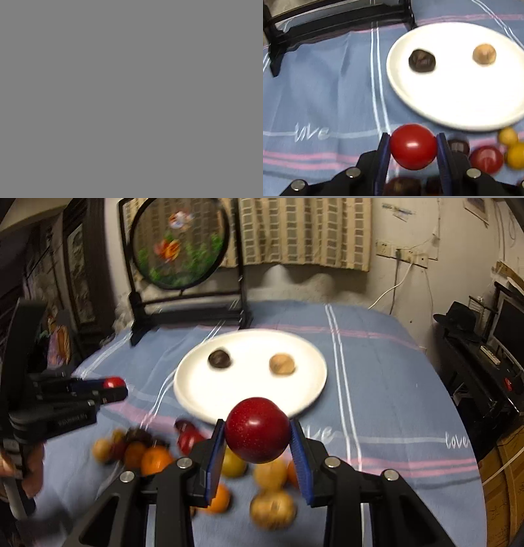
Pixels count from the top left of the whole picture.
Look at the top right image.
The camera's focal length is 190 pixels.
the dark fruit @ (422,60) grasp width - 4 centimetres.
